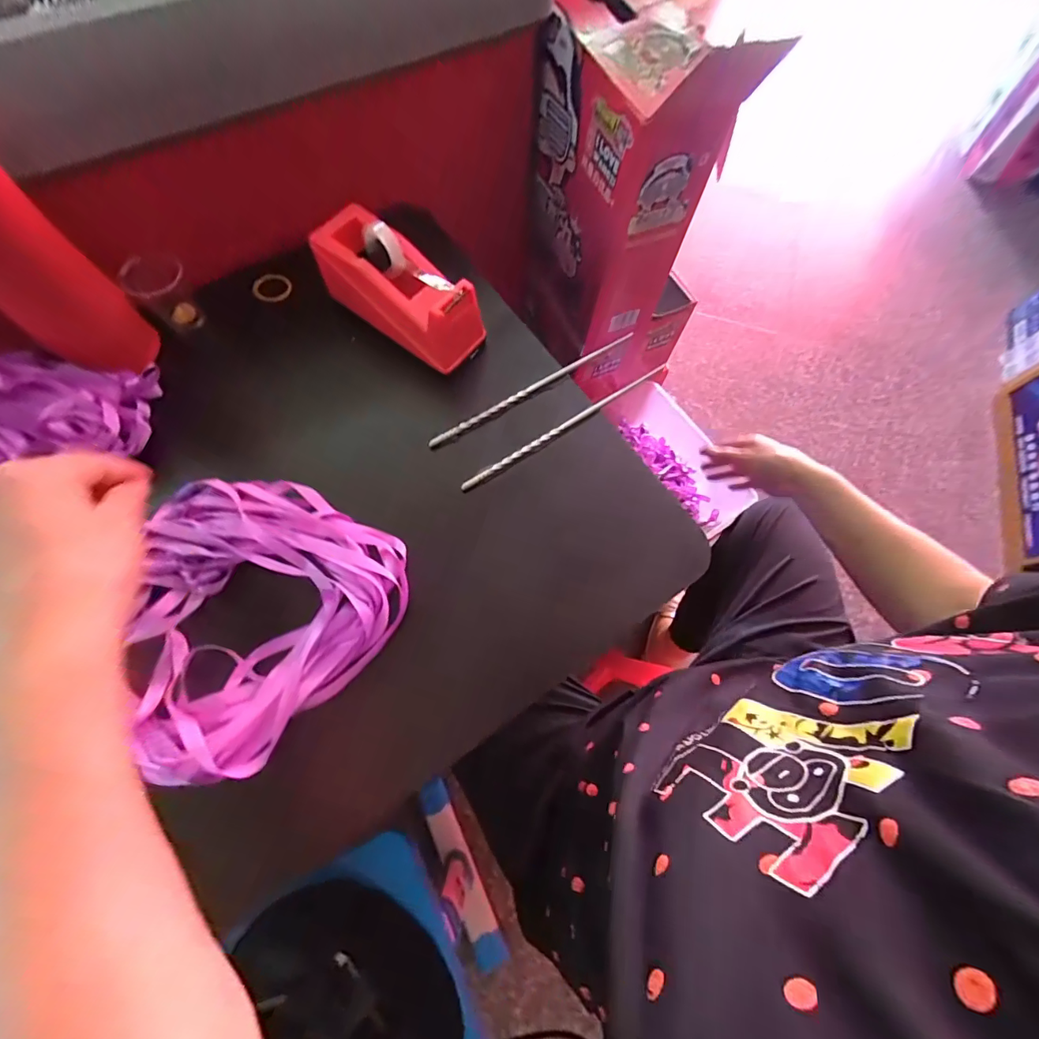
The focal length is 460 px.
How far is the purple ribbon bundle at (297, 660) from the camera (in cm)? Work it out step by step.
Opposite edges: (247, 482), (247, 778)
Actual size ≈ 21.3 cm
Size in pixels = 778 − 482 = 296 px
Depth = focal length × actual size ÷ size in pixels = 460 × 21.3 ÷ 296 = 33.1 cm
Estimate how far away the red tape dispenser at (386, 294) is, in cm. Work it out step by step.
Opposite edges: (316, 229), (481, 345)
Actual size ≈ 17.8 cm
Size in pixels = √((481 − 316)² + (345 − 229)²) = 202 px
Depth = focal length × actual size ÷ size in pixels = 460 × 17.8 ÷ 202 = 40.5 cm
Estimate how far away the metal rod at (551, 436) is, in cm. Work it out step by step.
Opposite edges: (461, 490), (666, 367)
Actual size ≈ 20.8 cm
Size in pixels = √((666 − 461)² + (490 − 367)²) = 239 px
Depth = focal length × actual size ÷ size in pixels = 460 × 20.8 ÷ 239 = 40.0 cm
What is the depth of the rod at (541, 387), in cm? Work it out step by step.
Opposite edges: (429, 448), (630, 337)
Actual size ≈ 20.7 cm
Size in pixels = √((630 − 429)² + (448 − 337)²) = 230 px
Depth = focal length × actual size ÷ size in pixels = 460 × 20.7 ÷ 230 = 41.4 cm
